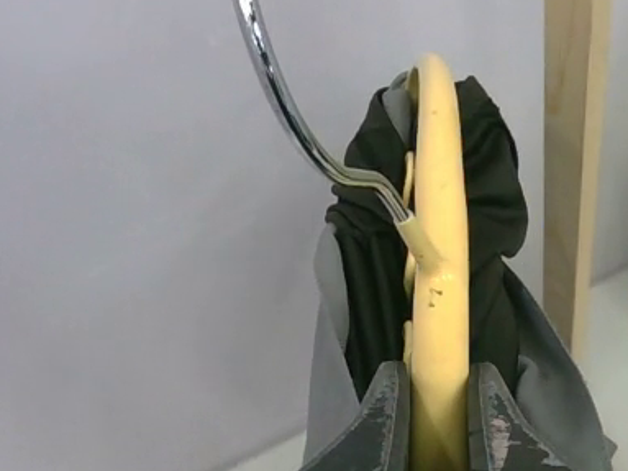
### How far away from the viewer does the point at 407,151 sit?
~18.3 centimetres

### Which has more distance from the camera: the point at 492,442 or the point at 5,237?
the point at 5,237

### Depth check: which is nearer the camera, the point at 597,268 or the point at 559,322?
the point at 559,322

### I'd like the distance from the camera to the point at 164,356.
~50.3 centimetres

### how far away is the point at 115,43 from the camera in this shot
~37.1 centimetres

